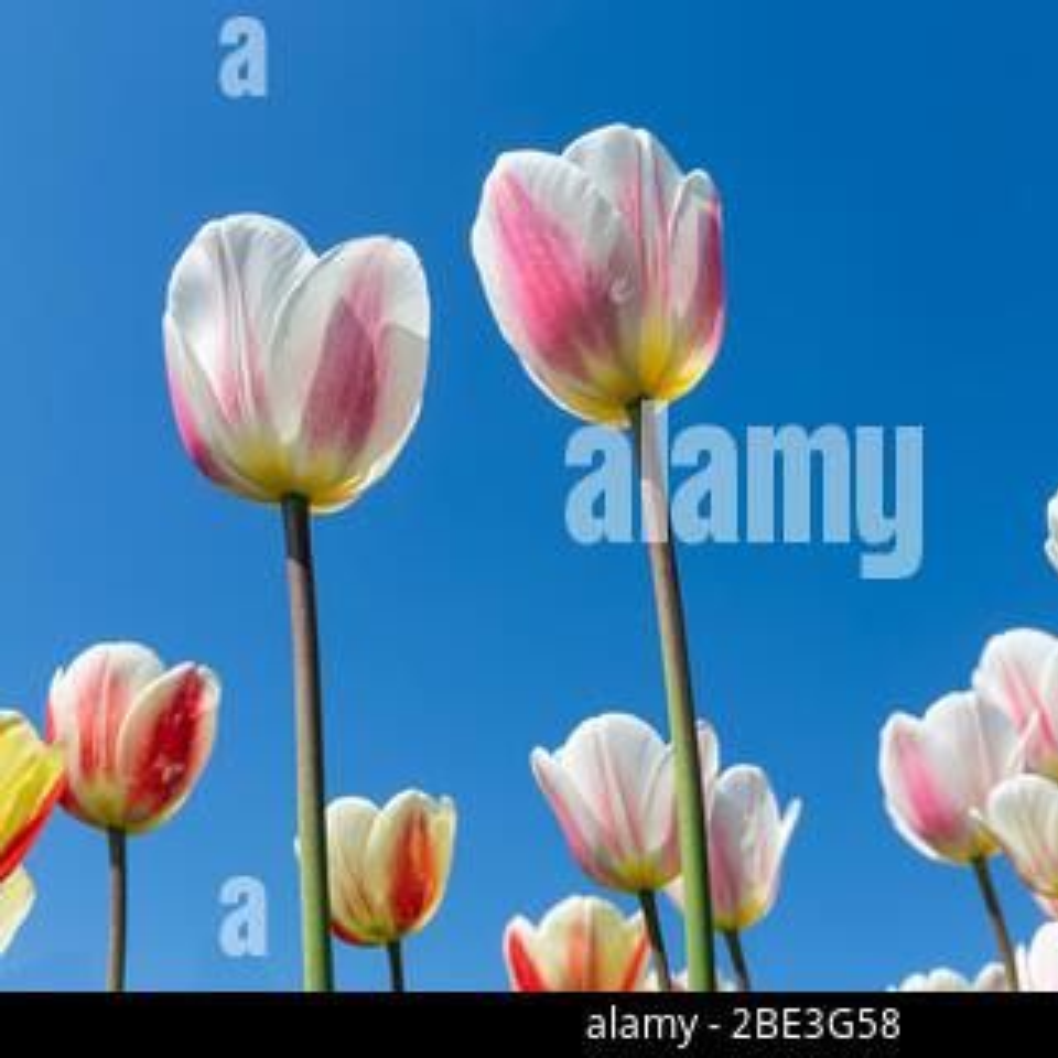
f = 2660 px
- the tulip bud located at (x=295, y=358) physical width: 5.7 cm
- point-to-point distance the tulip located at (x=616, y=358)–the tulip bud located at (x=295, y=358): 7.7 cm
